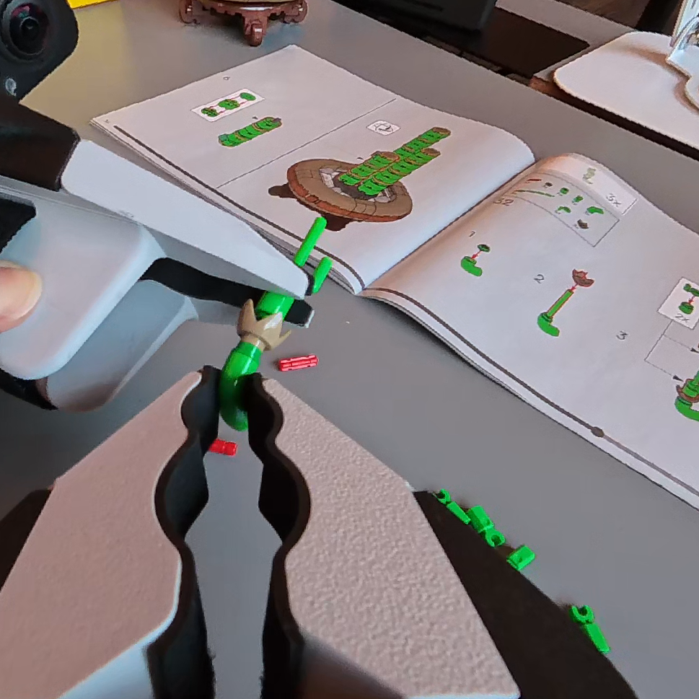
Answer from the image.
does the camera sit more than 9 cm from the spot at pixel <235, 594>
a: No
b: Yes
b

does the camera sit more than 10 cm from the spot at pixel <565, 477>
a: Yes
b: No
a

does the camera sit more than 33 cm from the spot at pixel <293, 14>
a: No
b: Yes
b

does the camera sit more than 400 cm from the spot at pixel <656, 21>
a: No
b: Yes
a

